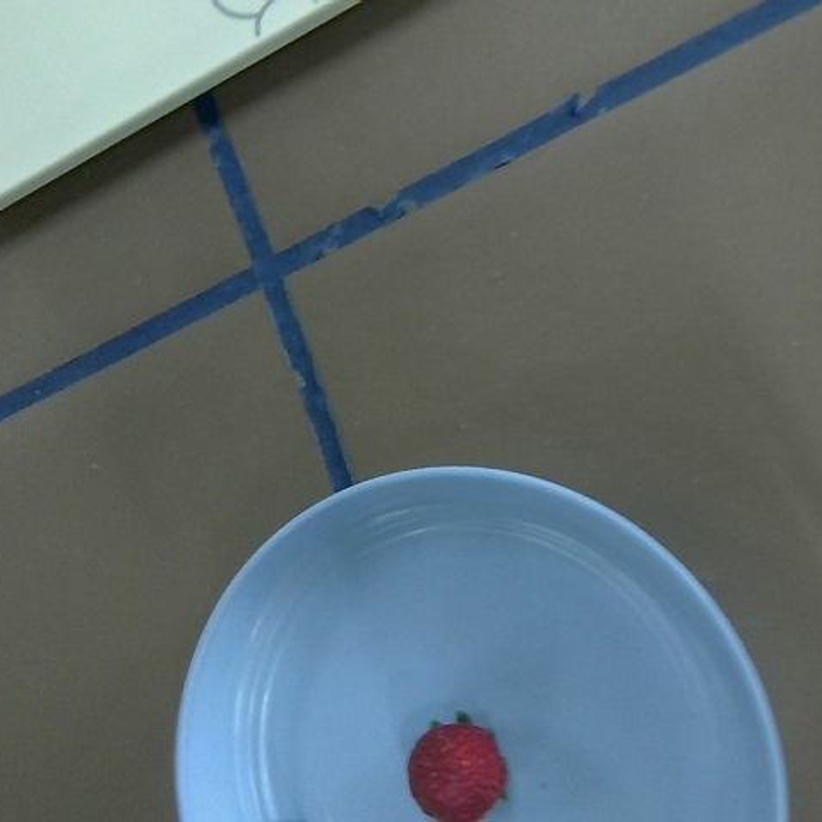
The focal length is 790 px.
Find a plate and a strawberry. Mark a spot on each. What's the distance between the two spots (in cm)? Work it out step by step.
Plate: pixel (430, 595), depth ≈ 24.9 cm
Strawberry: pixel (456, 762), depth ≈ 24.0 cm
Gap across the image ≈ 5.0 cm
Depth gap = 24.9 - 24.0 = 0.9 cm
Distance = √(gap across the image² + depth gap²) = √(5.0² + 0.9²) = 5.1 cm
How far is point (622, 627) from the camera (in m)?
0.234
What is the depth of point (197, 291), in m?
0.285
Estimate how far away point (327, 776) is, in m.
0.254
